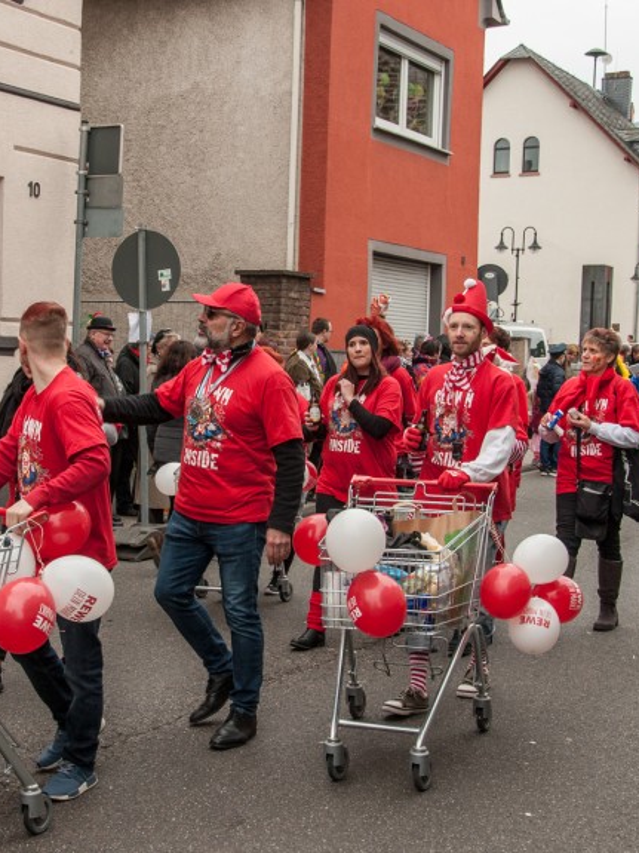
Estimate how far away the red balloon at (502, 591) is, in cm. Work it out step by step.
Opposite edges: (506, 562), (506, 620)
Actual span ~ 24.1 cm
Span in pixels = 620 - 562 = 58 px
Focal length ~ 1280 px
Distance from the camera = focal length * actual span / span in pixels = 1280 * 24.1 / 58 = 531.9 cm
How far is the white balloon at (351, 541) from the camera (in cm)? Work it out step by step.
Opposite edges: (355, 508), (355, 574)
Actual span ~ 25.4 cm
Span in pixels = 574 - 508 = 66 px
Distance from the camera = focal length * actual span / span in pixels = 1280 * 25.4 / 66 = 492.6 cm
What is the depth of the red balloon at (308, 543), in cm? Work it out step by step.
Opposite edges: (315, 513), (306, 564)
Actual span ~ 22.6 cm
Span in pixels = sqrt((315 - 306)**2 + (564 - 513)**2) = 52 px
Distance from the camera = focal length * actual span / span in pixels = 1280 * 22.6 / 52 = 556.3 cm
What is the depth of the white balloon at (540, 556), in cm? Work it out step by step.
Opposite edges: (525, 538), (559, 577)
Actual span ~ 22.5 cm
Span in pixels = sqrt((559 - 525)**2 + (577 - 538)**2) = 52 px
Distance from the camera = focal length * actual span / span in pixels = 1280 * 22.5 / 52 = 553.8 cm
